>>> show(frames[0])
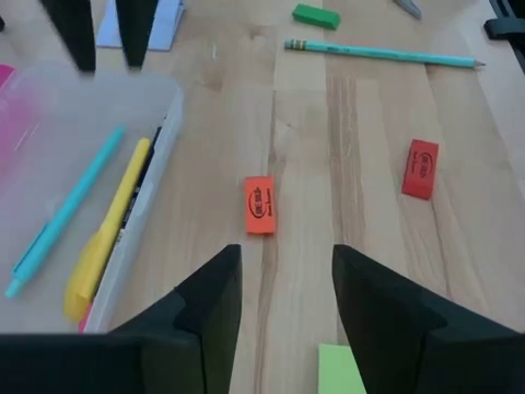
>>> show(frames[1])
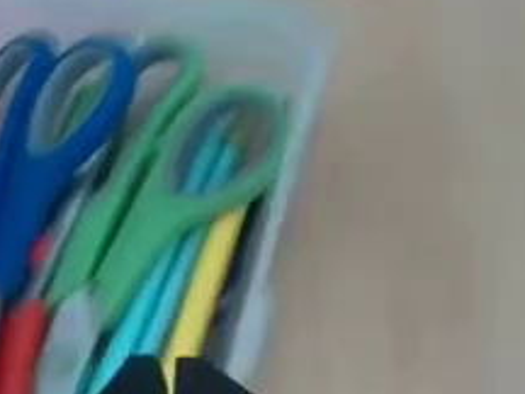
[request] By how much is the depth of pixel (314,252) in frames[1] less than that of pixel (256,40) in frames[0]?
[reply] 9.4 cm.
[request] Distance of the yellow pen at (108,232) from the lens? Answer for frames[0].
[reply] 22.2 cm.
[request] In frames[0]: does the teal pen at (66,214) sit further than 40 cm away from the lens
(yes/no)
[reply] No.
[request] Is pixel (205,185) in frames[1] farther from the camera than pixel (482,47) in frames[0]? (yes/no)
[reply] No.
